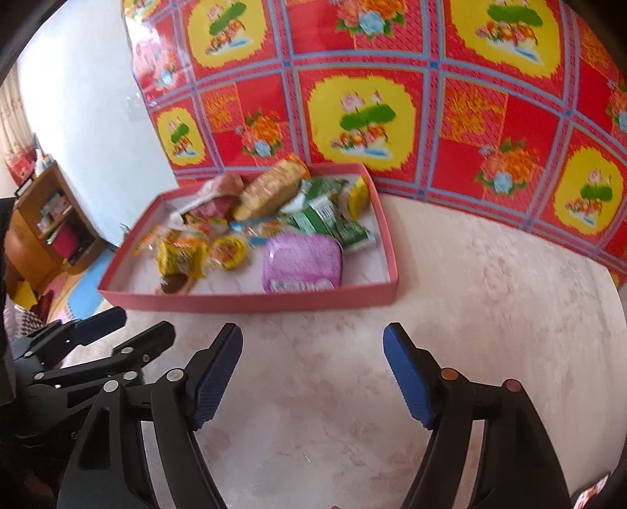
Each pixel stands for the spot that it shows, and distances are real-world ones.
Measure the point at [337, 319] to the point at [476, 259], straight line. Round it. Tell me briefly.
Close to 14 centimeters.
Tell me whether the point at [436, 254] is closer to the camera than the point at [337, 319]. Reply YES or NO.
NO
Based on this photo, what's the distance between the point at [420, 365] and the point at [315, 228]? Round it. Tell me briefly.
My estimate is 13 centimeters.
Depth of the point at [420, 365] from the viewer? Round it. Tell me briefly.
The point at [420, 365] sits about 8 centimeters away.
The point at [476, 259] is how far from the camera? Round it. Tell me briefly.
19 centimeters, roughly.
